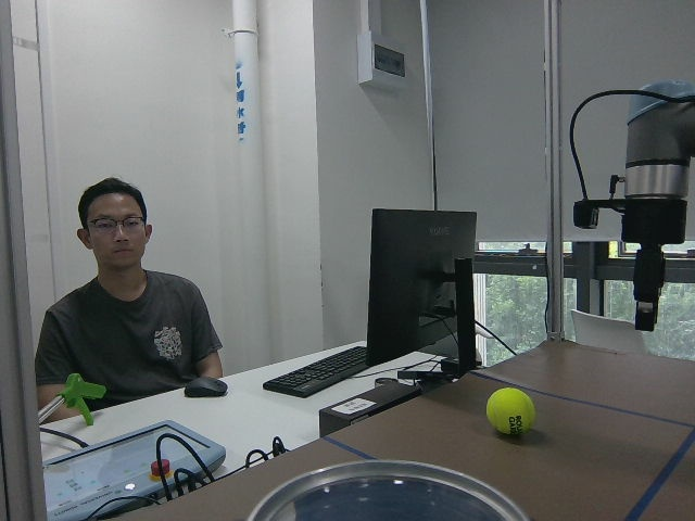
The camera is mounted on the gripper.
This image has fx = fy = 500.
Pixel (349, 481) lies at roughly 20.4 inches from the camera.
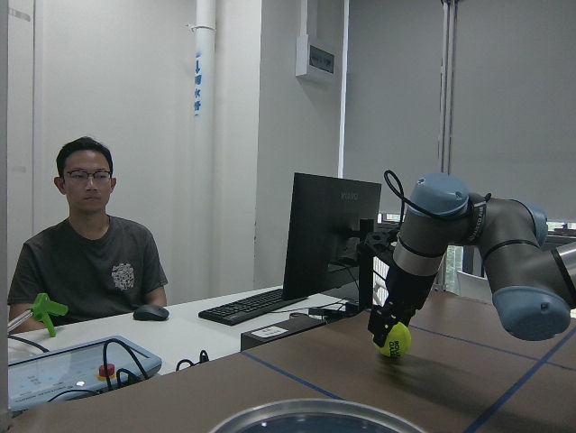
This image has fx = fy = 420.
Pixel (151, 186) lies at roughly 103.8 inches from the camera.
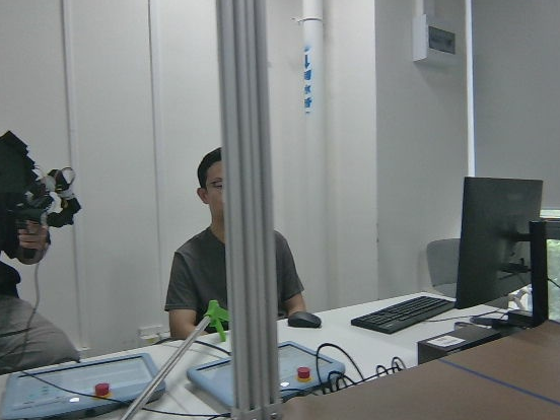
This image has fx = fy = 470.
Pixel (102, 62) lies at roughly 89.6 inches from the camera.
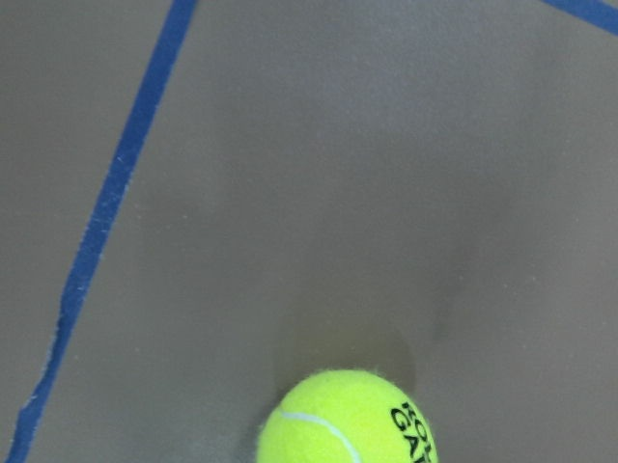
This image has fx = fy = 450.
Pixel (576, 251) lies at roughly 8.1 inches from the camera.
